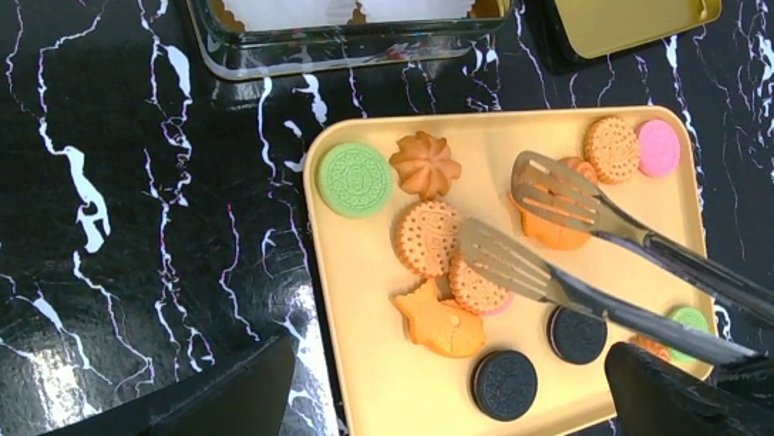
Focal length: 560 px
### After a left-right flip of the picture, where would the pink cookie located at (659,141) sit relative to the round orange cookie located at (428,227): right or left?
left

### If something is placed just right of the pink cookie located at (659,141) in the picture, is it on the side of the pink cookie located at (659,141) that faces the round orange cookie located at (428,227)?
no

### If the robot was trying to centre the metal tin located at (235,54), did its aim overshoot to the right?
yes

